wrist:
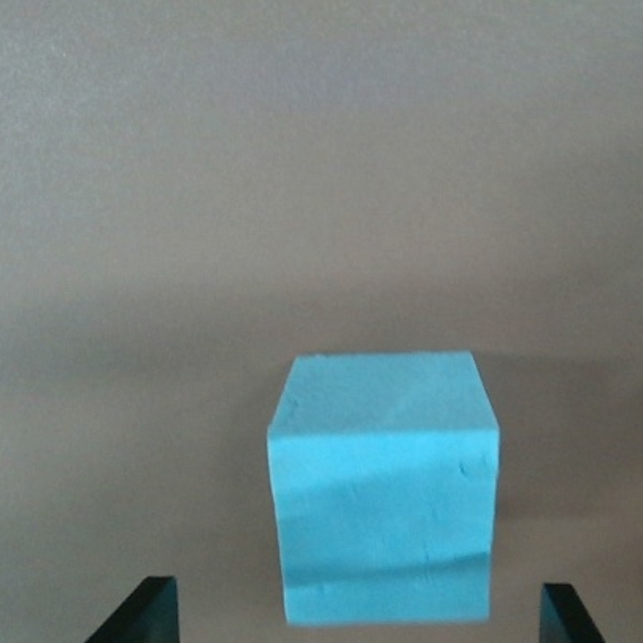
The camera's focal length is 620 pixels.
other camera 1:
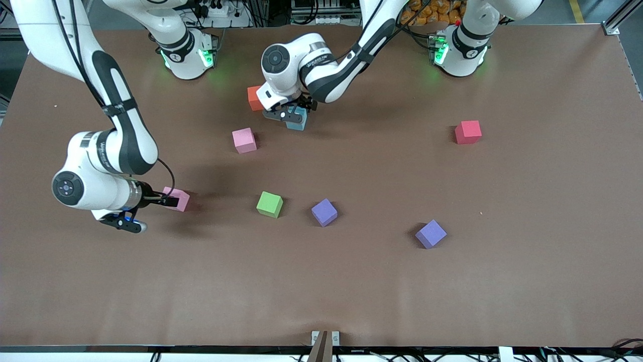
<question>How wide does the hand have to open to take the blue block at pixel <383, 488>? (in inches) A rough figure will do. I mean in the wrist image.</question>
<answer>about 2 in</answer>
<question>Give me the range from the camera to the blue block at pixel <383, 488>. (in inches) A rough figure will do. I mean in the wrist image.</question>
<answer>about 6 in</answer>
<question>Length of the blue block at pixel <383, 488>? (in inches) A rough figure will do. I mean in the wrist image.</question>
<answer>about 3 in</answer>
